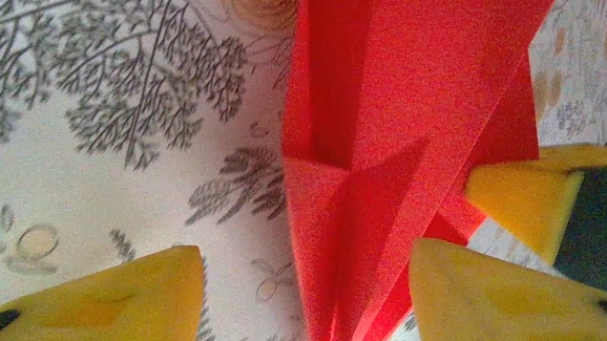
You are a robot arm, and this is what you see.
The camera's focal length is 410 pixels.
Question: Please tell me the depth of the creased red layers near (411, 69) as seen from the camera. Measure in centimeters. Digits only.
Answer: 11.9

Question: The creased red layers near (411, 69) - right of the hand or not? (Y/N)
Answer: Y.

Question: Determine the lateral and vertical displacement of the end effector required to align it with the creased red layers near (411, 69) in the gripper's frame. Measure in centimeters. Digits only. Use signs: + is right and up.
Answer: 3.1, 3.1

